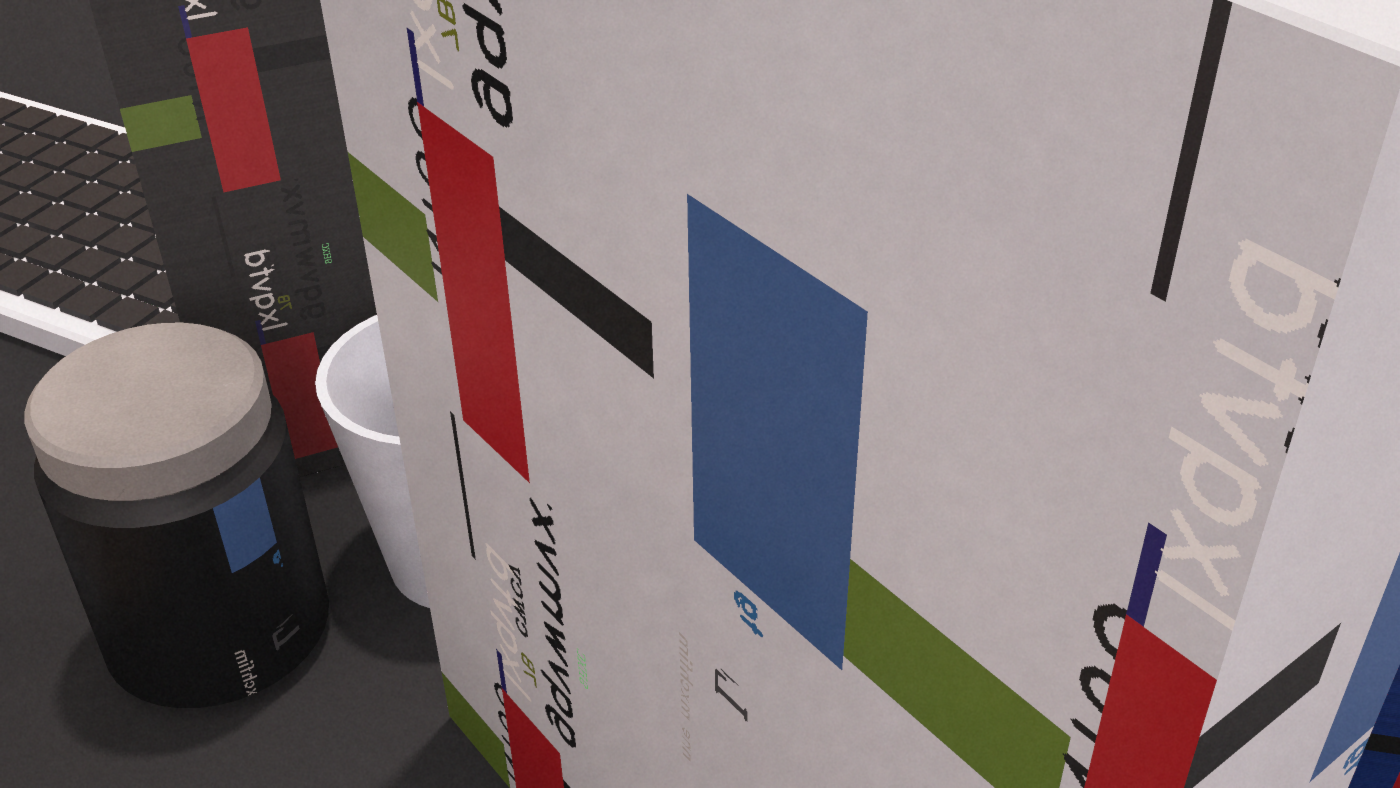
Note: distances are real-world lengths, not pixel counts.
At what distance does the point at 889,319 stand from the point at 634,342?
6.7 centimetres

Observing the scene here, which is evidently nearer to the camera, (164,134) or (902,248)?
(902,248)

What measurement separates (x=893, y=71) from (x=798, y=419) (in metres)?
0.061

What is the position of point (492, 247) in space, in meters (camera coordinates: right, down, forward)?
(-0.038, -0.027, 0.275)

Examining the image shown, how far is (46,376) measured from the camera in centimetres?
39.8

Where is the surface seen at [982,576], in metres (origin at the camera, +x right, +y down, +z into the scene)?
(0.037, 0.024, 0.194)

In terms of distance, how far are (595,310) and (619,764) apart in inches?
4.93

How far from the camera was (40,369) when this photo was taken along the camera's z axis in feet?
1.838

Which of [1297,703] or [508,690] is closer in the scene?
[1297,703]

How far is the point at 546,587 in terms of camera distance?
32.4 centimetres

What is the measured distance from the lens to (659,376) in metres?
0.243

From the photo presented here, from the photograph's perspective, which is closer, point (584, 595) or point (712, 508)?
point (712, 508)

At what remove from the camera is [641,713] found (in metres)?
0.309

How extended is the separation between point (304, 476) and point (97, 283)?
0.451 feet

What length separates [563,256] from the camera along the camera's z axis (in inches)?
9.97

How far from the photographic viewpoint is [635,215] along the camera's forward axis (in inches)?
8.99

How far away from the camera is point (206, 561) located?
0.395 m
